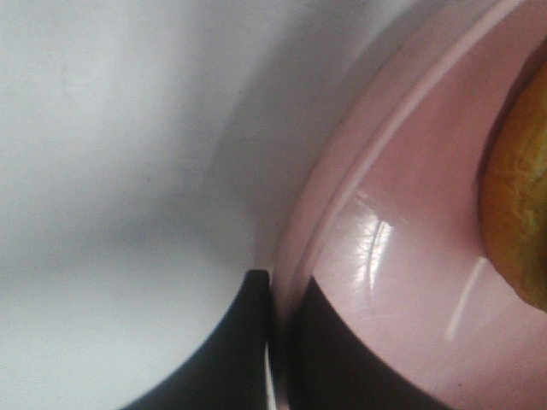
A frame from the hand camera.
What's the spatial distance between the pink plate at <411, 213> and the burger at <516, 222>? Straight line: 3.1 centimetres.
How much distance lies between the point at <67, 40> and the point at <14, 372>, point to point? About 9.3 centimetres.
Who's farther from the camera here, the pink plate at <411, 213> or the point at <67, 40>? The pink plate at <411, 213> is farther.
Say the depth of the point at <113, 219>. Maybe 11.3 centimetres.
How much distance separates the camera from the burger at <516, 222>? Somewhere near 13.2 centimetres.
The point at <14, 372> or the point at <336, 389>: which one is farther away from the camera? The point at <14, 372> is further.
